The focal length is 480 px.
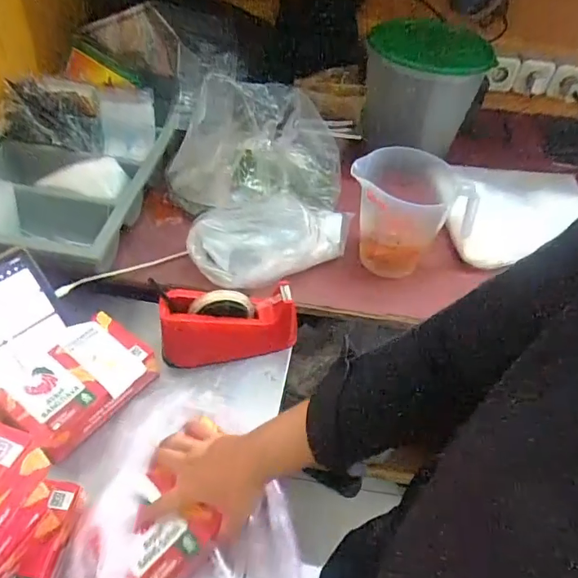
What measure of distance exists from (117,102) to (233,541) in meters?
0.782

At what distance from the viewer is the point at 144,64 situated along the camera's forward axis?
92.5 cm

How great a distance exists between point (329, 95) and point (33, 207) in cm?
56.9

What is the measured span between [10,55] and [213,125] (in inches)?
15.80

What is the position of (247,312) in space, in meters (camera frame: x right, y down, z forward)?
(-0.059, 0.034, 0.687)

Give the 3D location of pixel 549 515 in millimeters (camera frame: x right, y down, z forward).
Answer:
(272, 237, 498)

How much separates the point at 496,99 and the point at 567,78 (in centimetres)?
16.6

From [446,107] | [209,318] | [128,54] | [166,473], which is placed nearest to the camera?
[166,473]

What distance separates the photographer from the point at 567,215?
1.030 metres

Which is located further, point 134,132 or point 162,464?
point 134,132

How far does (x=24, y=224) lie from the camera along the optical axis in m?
0.777

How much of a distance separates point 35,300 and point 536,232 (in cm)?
98.2

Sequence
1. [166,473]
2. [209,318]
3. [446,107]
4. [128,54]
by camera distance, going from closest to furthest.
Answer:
[166,473]
[209,318]
[128,54]
[446,107]

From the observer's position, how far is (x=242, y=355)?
727mm

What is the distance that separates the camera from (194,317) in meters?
0.664

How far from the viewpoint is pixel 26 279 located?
66.7 centimetres

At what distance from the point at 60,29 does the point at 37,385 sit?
0.670m

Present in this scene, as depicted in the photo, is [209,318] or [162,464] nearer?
[162,464]

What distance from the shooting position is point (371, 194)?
0.734 meters

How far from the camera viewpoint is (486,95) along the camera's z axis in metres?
1.213

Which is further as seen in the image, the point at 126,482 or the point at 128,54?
the point at 128,54

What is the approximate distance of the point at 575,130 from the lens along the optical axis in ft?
3.909

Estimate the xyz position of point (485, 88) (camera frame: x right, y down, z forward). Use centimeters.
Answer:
(49.4, -50.4, 119.9)
